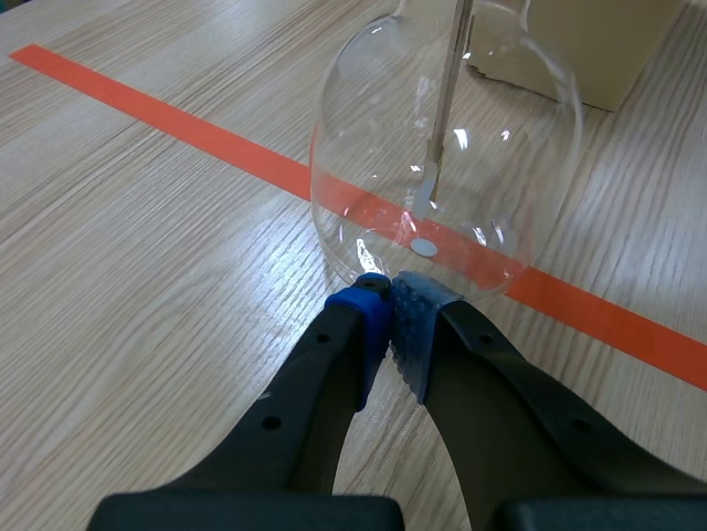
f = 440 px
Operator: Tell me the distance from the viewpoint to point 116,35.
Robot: 30.5 cm
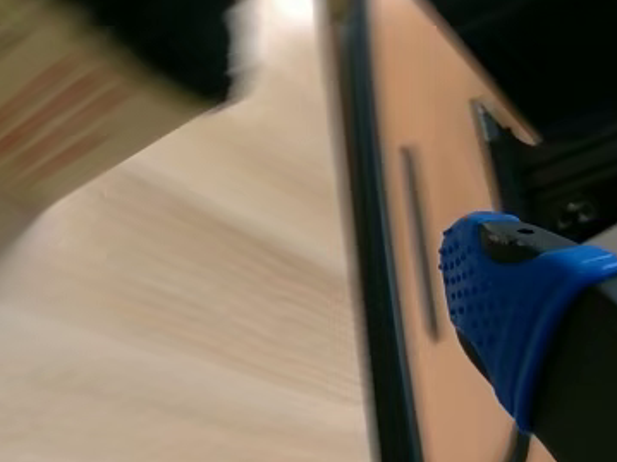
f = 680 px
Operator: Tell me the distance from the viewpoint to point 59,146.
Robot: 22.4 cm
